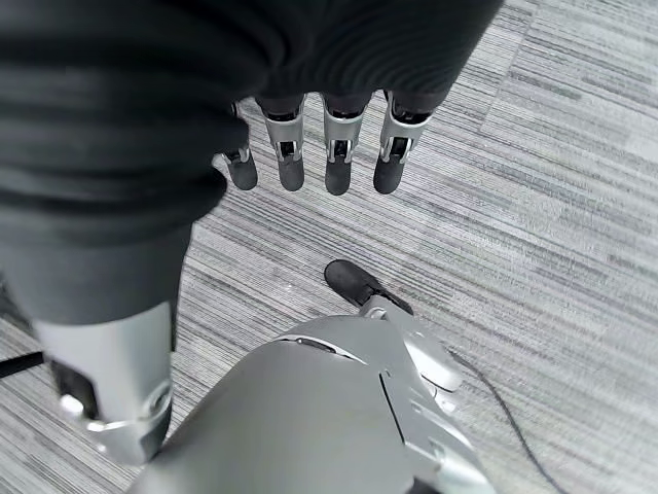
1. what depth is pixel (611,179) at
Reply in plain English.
It's roughly 0.504 m from the lens.
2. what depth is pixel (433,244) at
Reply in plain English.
It's roughly 0.557 m from the lens.
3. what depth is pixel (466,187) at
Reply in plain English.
It's roughly 0.546 m from the lens.
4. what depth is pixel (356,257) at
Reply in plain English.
It's roughly 0.582 m from the lens.
